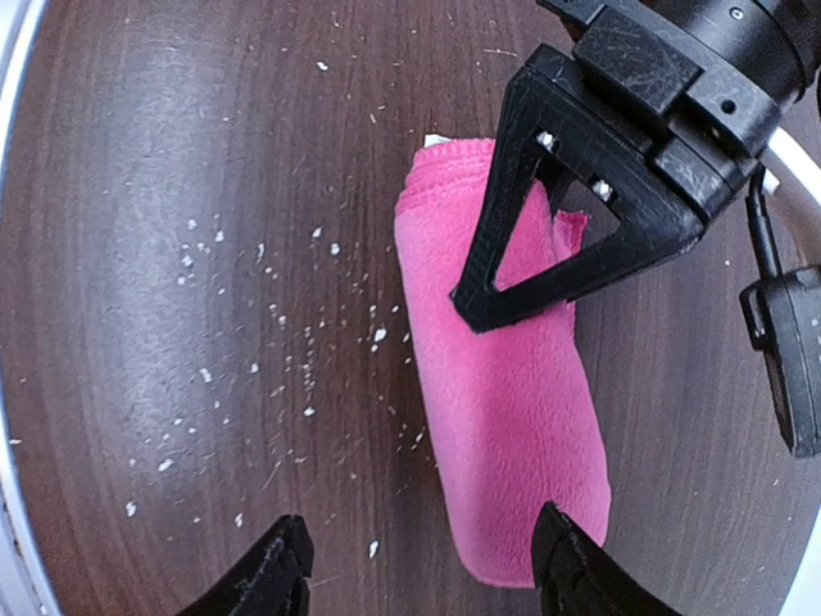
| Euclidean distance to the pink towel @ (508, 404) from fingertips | 5.4 cm. |
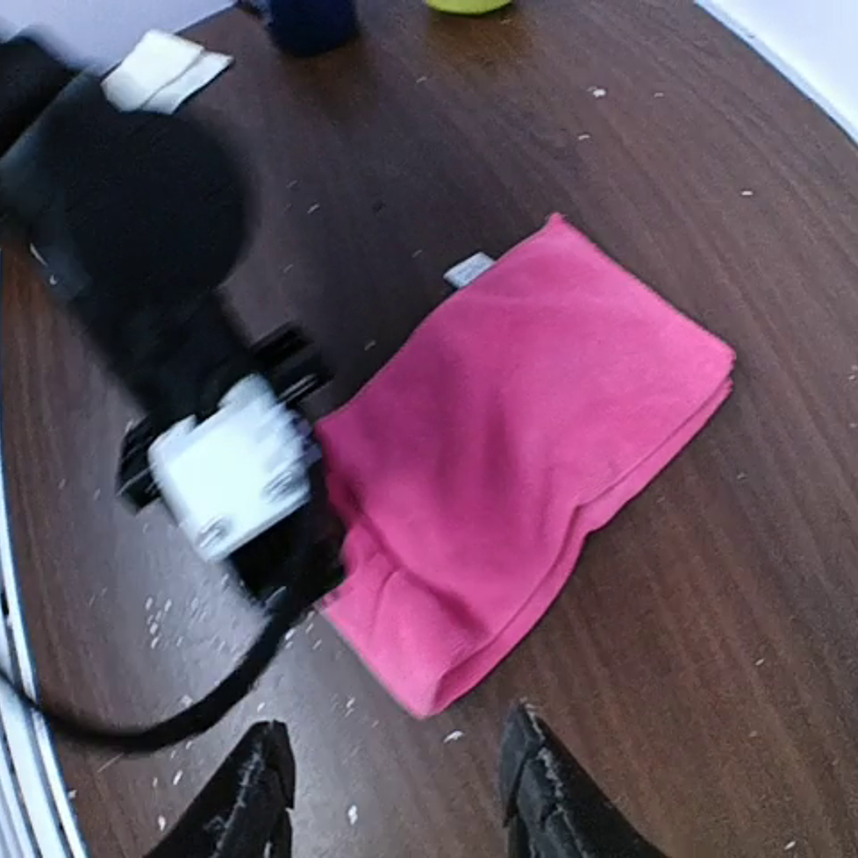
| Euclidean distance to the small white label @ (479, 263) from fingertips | 31.6 cm. |
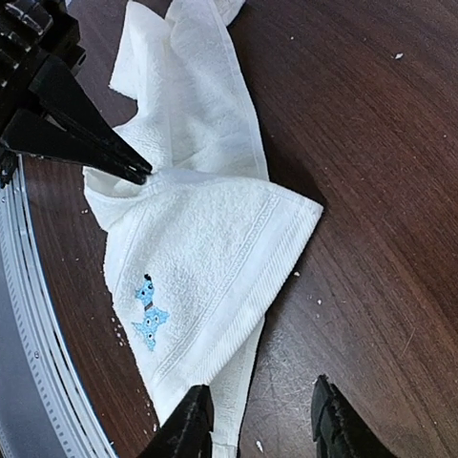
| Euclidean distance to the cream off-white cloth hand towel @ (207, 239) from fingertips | 13.0 cm. |
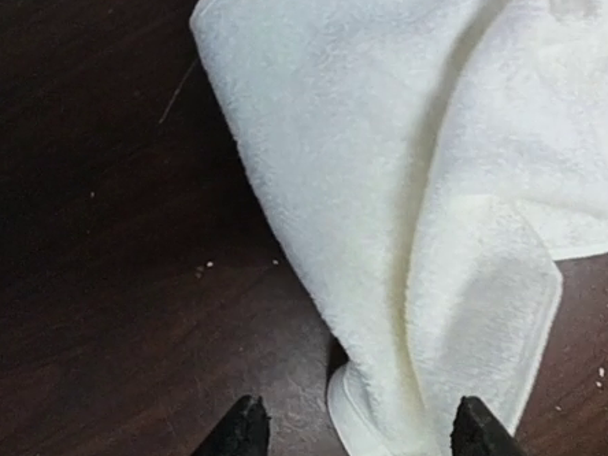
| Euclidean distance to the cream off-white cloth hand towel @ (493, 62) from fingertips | 13.7 cm. |
